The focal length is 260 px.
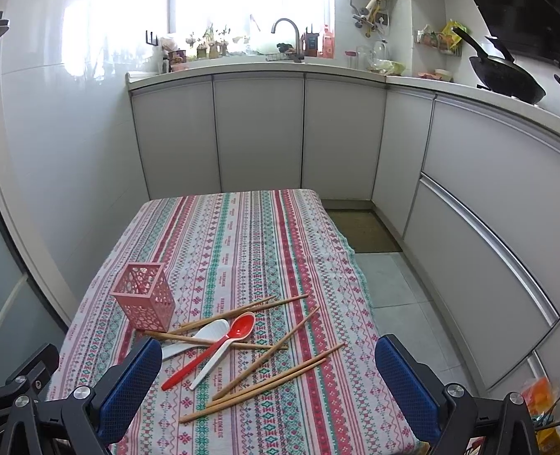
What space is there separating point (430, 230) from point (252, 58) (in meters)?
1.425

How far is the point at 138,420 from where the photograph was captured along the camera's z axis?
9.59 inches

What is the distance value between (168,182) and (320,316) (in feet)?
3.603

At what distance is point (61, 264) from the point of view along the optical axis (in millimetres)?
546

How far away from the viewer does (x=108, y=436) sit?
4.7cm

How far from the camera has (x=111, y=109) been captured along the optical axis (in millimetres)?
805

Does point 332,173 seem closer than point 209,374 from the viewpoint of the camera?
No

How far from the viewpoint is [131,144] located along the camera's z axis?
1027 millimetres

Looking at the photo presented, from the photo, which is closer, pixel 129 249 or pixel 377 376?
pixel 377 376

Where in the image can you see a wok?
(506, 77)

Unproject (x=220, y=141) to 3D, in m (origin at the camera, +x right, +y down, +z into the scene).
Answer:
(-0.275, -0.415, 1.146)

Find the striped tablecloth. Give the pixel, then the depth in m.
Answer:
(269, 255), 0.575 m

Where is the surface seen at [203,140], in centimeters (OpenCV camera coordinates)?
(-35.7, -42.4, 113.3)

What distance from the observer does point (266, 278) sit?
0.508 metres

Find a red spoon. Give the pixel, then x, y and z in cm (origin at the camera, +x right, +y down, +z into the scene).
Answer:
[202,358], at (-11.9, 19.6, 33.9)

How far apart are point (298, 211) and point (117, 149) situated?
2.685 feet

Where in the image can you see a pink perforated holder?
(144, 297)

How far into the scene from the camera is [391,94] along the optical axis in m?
1.026

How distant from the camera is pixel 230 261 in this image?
0.556 m

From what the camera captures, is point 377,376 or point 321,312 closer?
point 377,376

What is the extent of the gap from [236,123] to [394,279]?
38.45 inches

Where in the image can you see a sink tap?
(297, 39)
